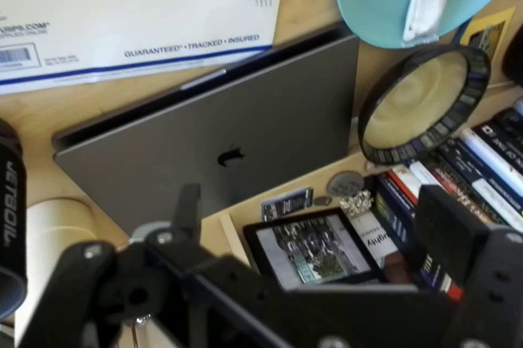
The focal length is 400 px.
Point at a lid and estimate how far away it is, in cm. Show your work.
Position in the image: (213, 130)
Edges: (86, 192), (354, 86)
Size in pixels = √((354 - 86)² + (192 - 86)²) = 288 px
True size ≈ 36.8 cm
Depth = focal length × true size / size in pixels = 400 × 36.8 / 288 = 51.1 cm
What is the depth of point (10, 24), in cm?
34.4
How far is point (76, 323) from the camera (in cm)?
8.2
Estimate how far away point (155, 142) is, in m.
0.47
